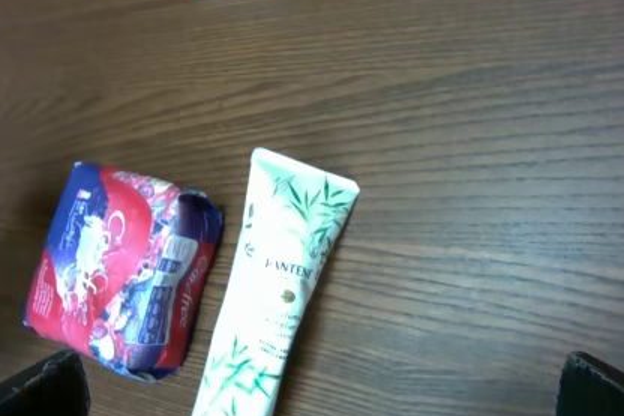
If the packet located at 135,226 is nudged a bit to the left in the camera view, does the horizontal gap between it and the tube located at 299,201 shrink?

no

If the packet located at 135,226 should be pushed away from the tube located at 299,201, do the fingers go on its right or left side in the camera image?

right

